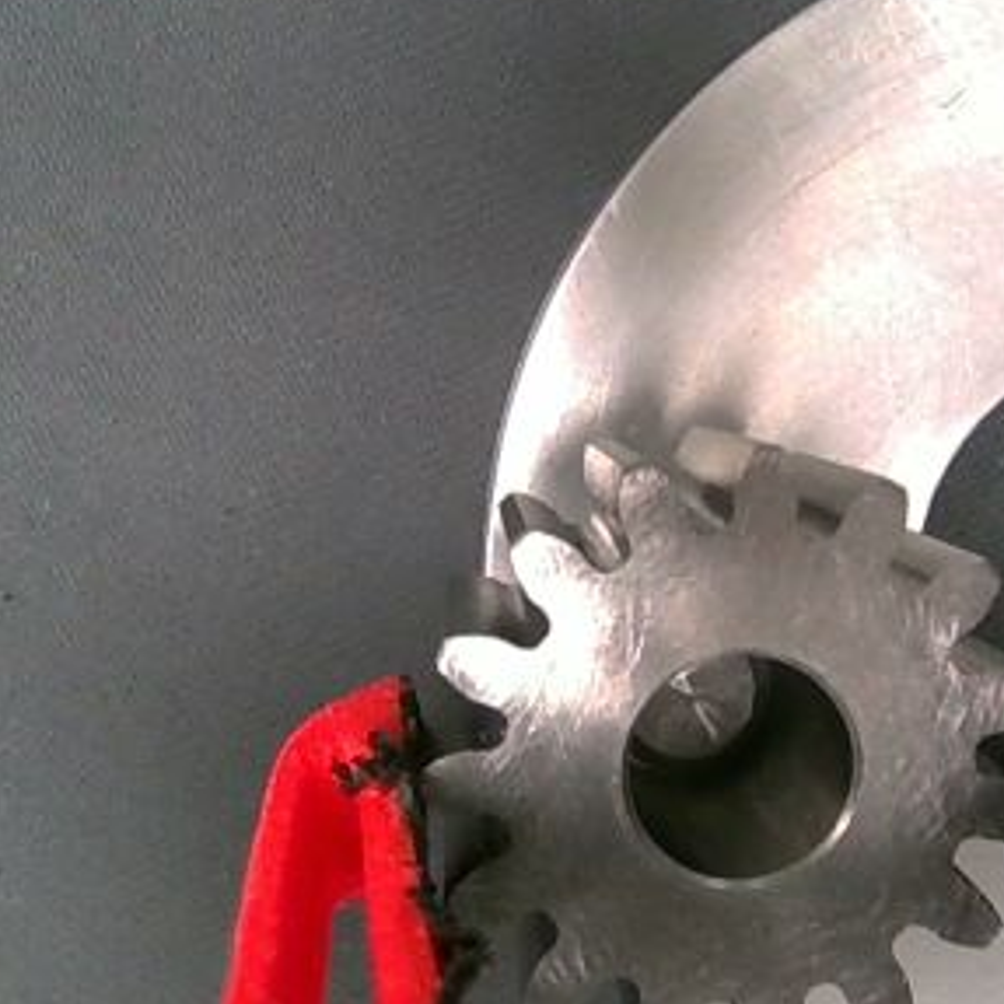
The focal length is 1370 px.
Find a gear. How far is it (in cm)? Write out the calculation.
Location: (732, 781)
Endpoints: (715, 1000), (762, 446)
Size in the image = sqrt((762 - 715)**2 + (1000 - 446)**2) = 556 px
Actual size ~ 3.7 cm
Depth = focal length * actual size / size in the image = 1370 * 3.7 / 556 = 9.1 cm
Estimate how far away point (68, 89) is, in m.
0.128
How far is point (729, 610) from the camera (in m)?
0.087
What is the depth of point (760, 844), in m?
0.093
